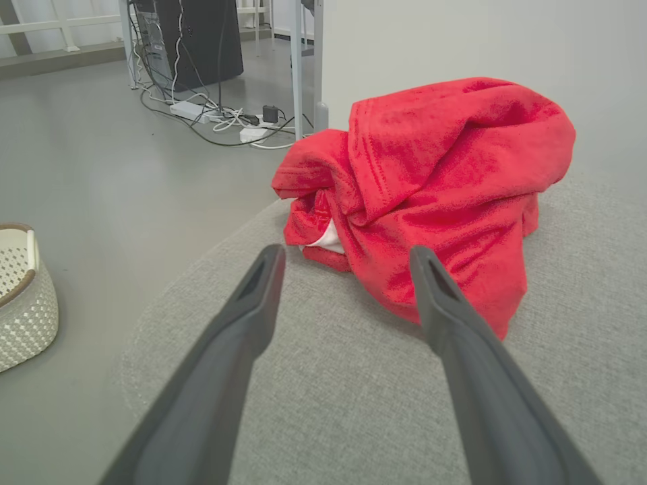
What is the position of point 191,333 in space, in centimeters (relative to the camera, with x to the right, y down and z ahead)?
(-7.7, 5.4, 20.8)

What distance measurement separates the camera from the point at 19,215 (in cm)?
94.9

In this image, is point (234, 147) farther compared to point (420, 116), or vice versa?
point (234, 147)

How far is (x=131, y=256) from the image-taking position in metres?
0.85

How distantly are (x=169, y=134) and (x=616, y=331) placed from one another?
1.51 m

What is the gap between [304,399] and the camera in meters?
0.17

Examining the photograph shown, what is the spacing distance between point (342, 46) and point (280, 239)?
30.04 inches

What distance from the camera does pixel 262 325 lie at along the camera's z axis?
84mm

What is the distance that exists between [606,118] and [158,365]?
2.609 feet

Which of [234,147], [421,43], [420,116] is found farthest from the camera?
[234,147]

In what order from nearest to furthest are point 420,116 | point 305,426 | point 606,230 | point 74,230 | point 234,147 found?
point 305,426 < point 420,116 < point 606,230 < point 74,230 < point 234,147

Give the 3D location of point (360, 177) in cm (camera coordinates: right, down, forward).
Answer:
(2.3, -4.0, 20.0)

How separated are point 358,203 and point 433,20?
681 millimetres

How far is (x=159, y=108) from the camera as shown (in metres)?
1.60

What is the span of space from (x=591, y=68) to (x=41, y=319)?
3.510ft

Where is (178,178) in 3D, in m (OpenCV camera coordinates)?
(-0.465, -0.209, 1.124)

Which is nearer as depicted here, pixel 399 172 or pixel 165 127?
pixel 399 172

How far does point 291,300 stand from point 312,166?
91mm

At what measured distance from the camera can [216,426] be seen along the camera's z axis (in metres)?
0.06

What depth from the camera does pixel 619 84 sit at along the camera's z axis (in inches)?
20.72

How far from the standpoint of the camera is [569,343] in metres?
0.18

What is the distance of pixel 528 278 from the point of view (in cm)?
21.8

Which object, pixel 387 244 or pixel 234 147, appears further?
pixel 234 147
